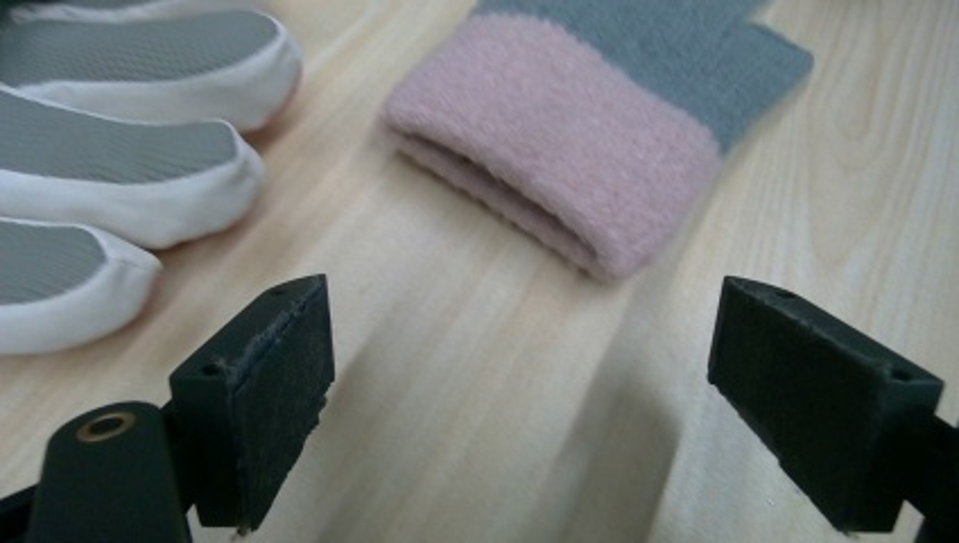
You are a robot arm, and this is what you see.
Operator: Whats the length of the pink cuff at pixel (514, 114)
(in inches) A rough figure will do. Leave out the unit.
Robot: 3
Operator: How far off is the pink cuff at pixel (514, 114) from whoever took this picture? (in inches) A rough figure will do. Leave out the unit.
Robot: 5
